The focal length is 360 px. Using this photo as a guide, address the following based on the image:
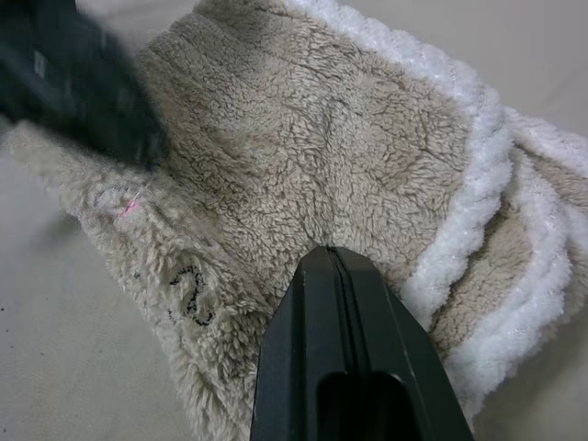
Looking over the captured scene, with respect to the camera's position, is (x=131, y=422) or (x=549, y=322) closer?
(x=549, y=322)

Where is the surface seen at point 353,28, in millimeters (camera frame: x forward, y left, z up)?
(117, -21, 62)

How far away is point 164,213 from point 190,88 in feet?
0.174

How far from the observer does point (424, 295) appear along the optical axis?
84mm

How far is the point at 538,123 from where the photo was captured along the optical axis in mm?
104

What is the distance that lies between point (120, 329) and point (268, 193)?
71 millimetres

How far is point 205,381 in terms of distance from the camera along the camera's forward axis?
0.248 feet

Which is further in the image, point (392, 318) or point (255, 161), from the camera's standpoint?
point (255, 161)

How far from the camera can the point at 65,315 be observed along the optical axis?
128mm

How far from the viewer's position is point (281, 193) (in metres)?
0.103

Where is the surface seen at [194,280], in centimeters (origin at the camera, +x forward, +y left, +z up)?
(8.1, 2.1, -1.3)

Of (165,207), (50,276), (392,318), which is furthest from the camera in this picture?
(50,276)

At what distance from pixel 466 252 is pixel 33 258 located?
0.150m

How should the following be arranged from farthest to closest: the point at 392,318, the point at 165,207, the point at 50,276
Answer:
the point at 50,276 > the point at 165,207 > the point at 392,318

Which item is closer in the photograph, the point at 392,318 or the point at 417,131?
the point at 392,318

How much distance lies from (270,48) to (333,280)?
9.1 cm

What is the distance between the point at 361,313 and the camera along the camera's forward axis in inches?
2.62

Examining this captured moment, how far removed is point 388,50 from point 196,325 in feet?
0.316

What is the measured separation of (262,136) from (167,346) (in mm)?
65

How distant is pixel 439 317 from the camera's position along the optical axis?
8.5 cm

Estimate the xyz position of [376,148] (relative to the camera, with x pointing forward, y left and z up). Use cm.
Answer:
(10.3, -2.5, 2.0)

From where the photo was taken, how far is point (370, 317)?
66mm

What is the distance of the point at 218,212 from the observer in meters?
0.102
